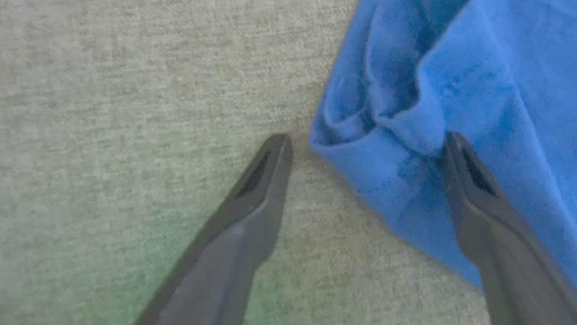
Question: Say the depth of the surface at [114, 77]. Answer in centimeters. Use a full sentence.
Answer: The z-distance from the camera to the surface at [114, 77] is 9.8 cm.

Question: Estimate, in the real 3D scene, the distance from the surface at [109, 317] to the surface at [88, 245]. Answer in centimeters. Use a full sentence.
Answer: Going straight from the surface at [109, 317] to the surface at [88, 245] covers 1.7 cm.

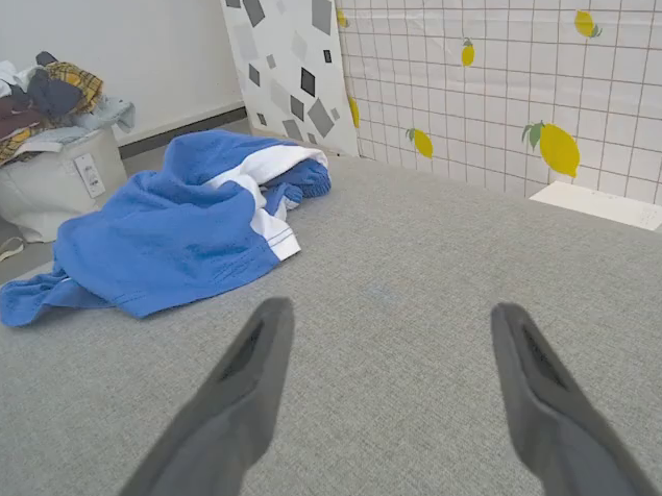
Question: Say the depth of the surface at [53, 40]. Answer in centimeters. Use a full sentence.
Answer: The z-distance from the camera to the surface at [53, 40] is 167.9 cm.

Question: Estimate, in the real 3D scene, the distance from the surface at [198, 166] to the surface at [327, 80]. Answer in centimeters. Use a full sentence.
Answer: Going straight from the surface at [198, 166] to the surface at [327, 80] covers 97.7 cm.

